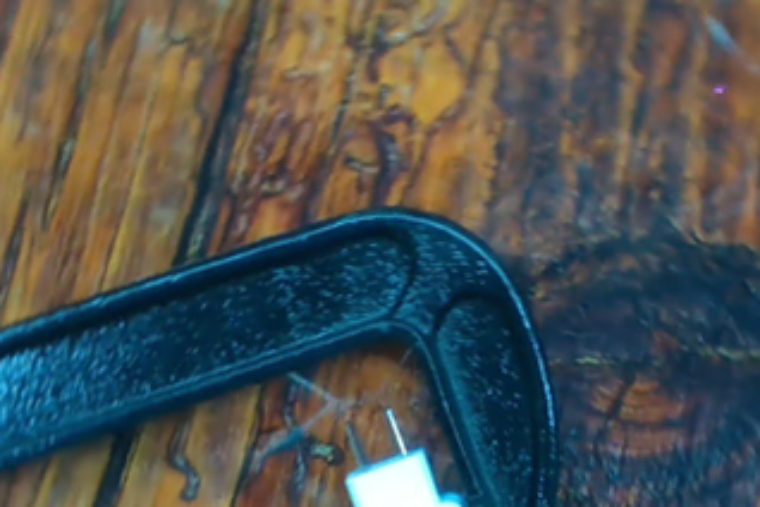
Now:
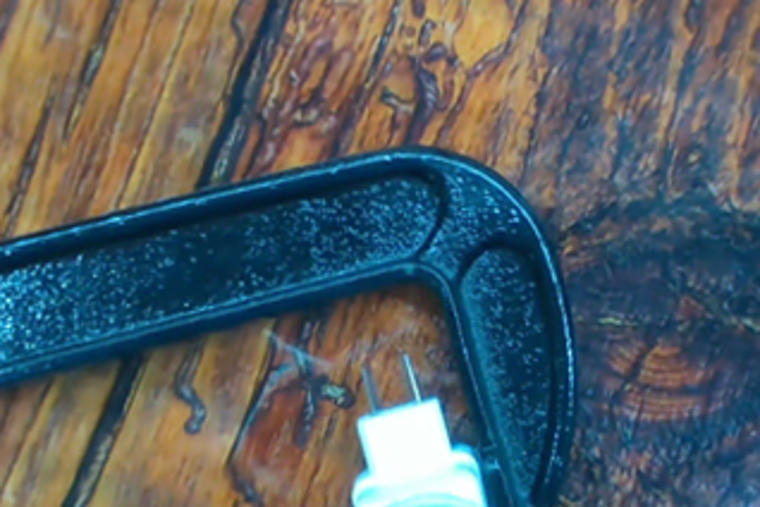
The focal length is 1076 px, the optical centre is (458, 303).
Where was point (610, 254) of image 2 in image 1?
[581, 296]
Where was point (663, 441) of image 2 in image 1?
[649, 475]
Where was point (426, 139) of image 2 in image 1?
[392, 200]
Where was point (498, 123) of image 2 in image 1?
[460, 177]
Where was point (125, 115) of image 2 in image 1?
[100, 200]
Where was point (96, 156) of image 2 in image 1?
[76, 242]
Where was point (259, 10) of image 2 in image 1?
[220, 90]
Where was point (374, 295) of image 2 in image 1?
[355, 353]
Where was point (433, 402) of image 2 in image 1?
[419, 454]
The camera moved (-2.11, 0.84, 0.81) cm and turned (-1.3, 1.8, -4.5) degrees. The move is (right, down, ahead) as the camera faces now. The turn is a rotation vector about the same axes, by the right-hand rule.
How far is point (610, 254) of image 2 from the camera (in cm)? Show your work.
Match in image 1: (581, 296)
Lens distortion: small
Without the rotation = (581, 296) rotated by (1.3, -1.8, 4.5) degrees = (548, 280)
Shift in x = 548 - 610 = -62 px
Pixels from centre = 548 - 458 = 90 px
Depth = (focal length * move right - pixels from centre * move ahead) / shift = (1076 * (-2.11) - 90 * 0.81) / (-62) = (-2270.36 - 72.9) / (-62) = -2343.26 / (-62) = 37.8 cm
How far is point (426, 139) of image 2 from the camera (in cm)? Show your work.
Match in image 1: (392, 200)
Lens distortion: small
Without the rotation = (392, 200) rotated by (1.3, -1.8, 4.5) degrees = (367, 169)
Shift in x = 367 - 426 = -59 px
Pixels from centre = 367 - 458 = -91 px
Depth = (focal length * move right - pixels from centre * move ahead) / shift = (1076 * (-2.11) - (-91) * 0.81) / (-59) = (-2270.36 - (-73.71)) / (-59) = -2196.65 / (-59) = 37.2 cm
